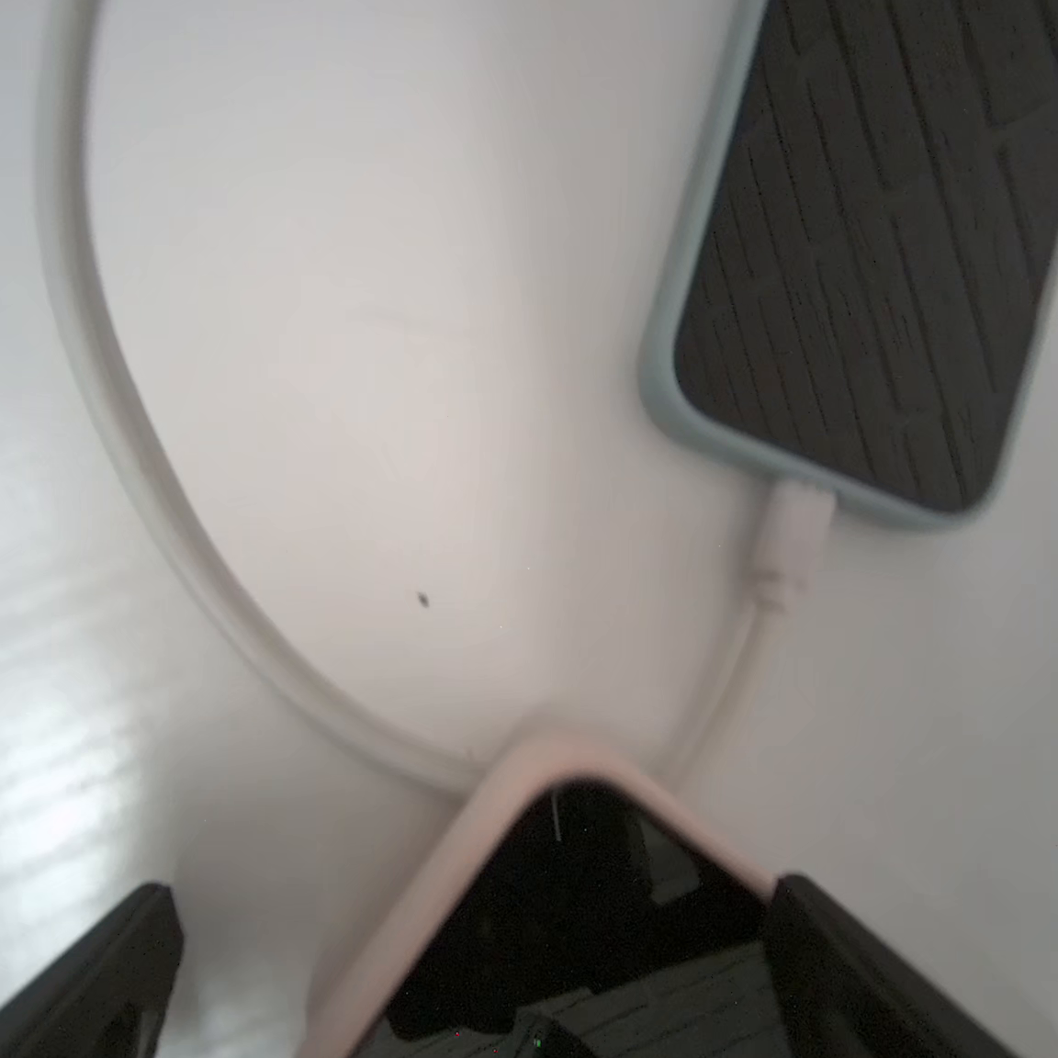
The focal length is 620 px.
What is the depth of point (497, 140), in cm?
10.7
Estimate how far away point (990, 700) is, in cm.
12.6
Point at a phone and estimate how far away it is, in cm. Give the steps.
Location: (881, 182)
Edges: (693, 171), (1052, 263)
Size in the image = √((1052 − 693)² + (263 − 171)²) = 371 px
True size ≈ 6.7 cm
Depth = focal length × true size / size in the image = 620 × 6.7 / 371 = 11.2 cm
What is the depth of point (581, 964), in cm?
9.6
